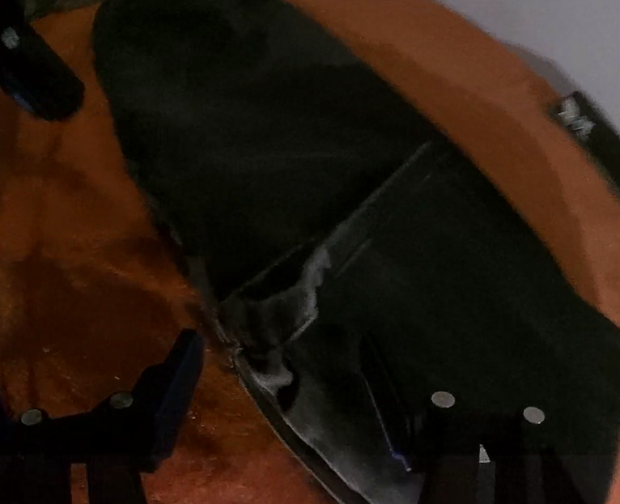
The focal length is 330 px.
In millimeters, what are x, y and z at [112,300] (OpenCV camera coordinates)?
(-109, 28, 157)

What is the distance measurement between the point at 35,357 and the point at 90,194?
0.114 m

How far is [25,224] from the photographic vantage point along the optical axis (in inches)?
6.26

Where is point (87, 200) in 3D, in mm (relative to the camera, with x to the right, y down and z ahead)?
(-149, -35, 181)

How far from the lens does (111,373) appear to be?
0.450 feet

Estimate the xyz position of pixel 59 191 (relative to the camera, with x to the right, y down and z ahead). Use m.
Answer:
(-0.175, -0.043, 0.178)

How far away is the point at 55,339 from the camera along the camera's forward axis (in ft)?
0.445

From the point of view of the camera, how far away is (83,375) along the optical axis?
0.432 feet

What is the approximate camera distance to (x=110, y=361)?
0.460ft

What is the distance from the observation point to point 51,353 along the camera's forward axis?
13.1 cm

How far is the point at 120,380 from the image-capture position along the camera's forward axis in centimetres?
13.7

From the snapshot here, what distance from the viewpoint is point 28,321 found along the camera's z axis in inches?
5.28

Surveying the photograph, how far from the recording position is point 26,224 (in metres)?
0.159
